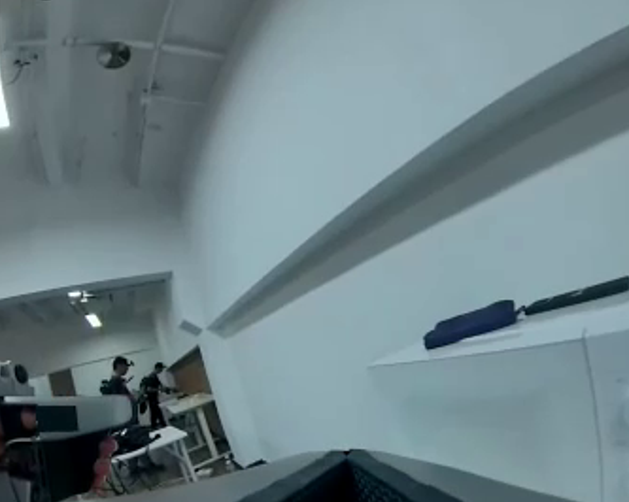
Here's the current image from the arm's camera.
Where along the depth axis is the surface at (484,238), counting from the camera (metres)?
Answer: Roughly 0.752 metres
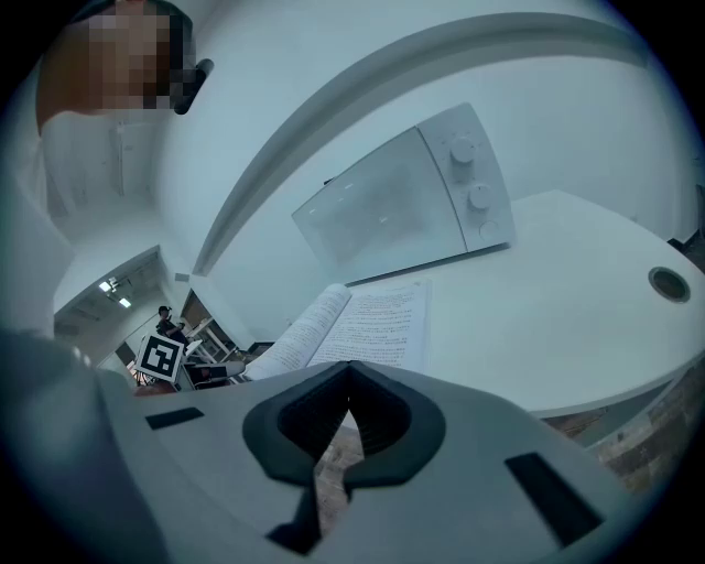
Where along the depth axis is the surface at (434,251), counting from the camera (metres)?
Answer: Roughly 0.304 metres
